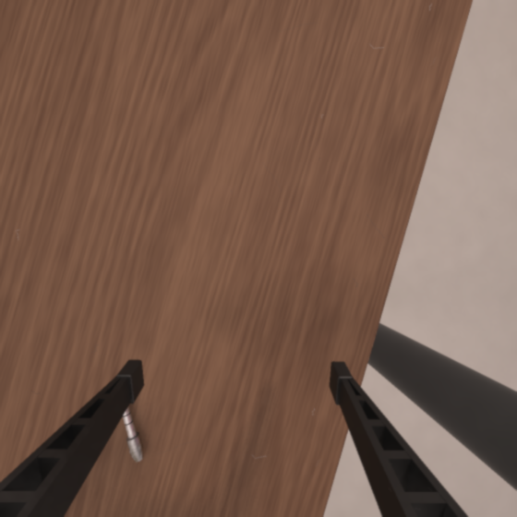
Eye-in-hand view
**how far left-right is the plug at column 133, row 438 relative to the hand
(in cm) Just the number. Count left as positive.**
9.4

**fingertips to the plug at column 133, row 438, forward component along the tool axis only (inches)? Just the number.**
2.1

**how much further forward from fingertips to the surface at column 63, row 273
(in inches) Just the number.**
3.3

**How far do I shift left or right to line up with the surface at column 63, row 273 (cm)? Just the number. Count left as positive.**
15.3

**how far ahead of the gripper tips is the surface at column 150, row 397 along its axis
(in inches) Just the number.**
2.7

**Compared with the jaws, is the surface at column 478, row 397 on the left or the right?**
right

